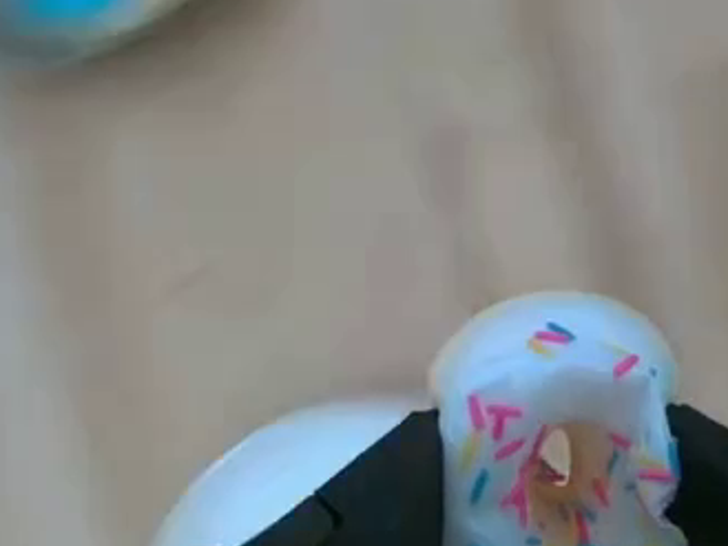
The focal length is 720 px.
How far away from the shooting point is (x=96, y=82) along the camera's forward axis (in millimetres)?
322

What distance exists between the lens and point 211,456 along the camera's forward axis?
0.995 feet

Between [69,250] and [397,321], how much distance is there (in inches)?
5.71

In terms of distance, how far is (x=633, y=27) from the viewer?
259 millimetres

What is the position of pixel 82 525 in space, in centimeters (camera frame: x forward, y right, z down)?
(32.1, -11.7, 10.7)

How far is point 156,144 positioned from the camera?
1.029 feet

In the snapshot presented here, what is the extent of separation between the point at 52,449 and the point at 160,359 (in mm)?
64

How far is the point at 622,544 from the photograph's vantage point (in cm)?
9.4

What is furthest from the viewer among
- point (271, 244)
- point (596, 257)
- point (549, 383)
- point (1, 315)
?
point (1, 315)

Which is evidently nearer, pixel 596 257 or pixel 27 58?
pixel 596 257

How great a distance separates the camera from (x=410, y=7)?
28.4 centimetres

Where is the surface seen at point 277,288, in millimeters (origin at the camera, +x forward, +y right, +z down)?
(297, -33, 6)

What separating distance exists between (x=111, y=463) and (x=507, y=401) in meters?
0.260

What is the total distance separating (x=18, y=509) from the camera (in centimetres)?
33.0

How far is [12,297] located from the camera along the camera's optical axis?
33.2 cm

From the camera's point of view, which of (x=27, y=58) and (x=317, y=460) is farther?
(x=27, y=58)

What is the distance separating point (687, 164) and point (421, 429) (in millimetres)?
203

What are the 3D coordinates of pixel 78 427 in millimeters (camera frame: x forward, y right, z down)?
(322, -119, 66)

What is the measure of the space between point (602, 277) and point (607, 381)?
0.568 ft

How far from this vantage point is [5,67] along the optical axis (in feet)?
1.101

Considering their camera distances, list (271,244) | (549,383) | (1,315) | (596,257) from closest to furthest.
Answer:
1. (549,383)
2. (596,257)
3. (271,244)
4. (1,315)

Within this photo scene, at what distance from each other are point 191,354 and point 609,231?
176 millimetres

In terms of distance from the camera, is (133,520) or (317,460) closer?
(317,460)
